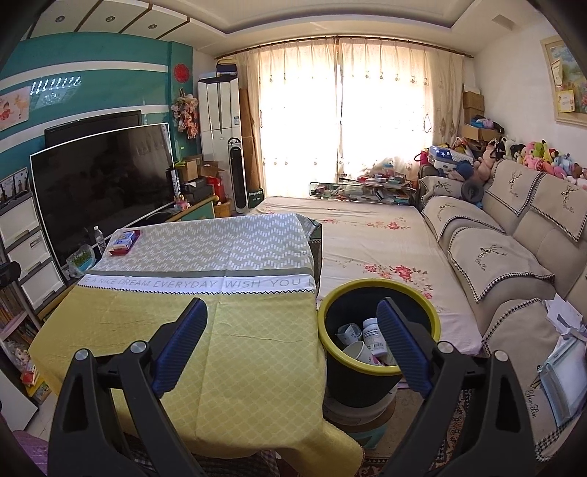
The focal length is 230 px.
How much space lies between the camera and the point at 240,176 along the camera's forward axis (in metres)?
2.581

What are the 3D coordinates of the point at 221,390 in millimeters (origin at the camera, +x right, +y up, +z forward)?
(-84, -180, 218)

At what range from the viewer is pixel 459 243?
1.098 m

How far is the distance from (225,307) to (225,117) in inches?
105.96

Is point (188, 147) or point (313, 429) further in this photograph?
point (188, 147)

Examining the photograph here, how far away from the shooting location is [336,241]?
5.414 feet

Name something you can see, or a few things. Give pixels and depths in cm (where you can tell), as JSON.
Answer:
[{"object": "cup", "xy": [358, 352], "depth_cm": 37.0}, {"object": "bottle", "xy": [372, 332], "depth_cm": 42.6}, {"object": "sofa", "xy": [514, 257]}, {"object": "bin", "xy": [378, 371], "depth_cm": 27.0}]

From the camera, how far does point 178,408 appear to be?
186mm

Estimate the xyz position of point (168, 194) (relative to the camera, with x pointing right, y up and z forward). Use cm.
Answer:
(-125.3, 46.7, 203.8)

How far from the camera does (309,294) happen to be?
0.378 meters

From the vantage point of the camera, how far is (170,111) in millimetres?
2021

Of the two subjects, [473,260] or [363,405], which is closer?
[363,405]

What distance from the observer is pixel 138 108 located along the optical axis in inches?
63.38

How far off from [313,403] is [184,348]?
0.197m

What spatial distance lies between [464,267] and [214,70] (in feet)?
10.479

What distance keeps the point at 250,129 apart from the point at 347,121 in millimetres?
1284

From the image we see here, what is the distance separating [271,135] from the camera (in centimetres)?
282.2

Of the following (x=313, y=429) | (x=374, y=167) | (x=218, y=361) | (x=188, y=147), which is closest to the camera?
(x=313, y=429)
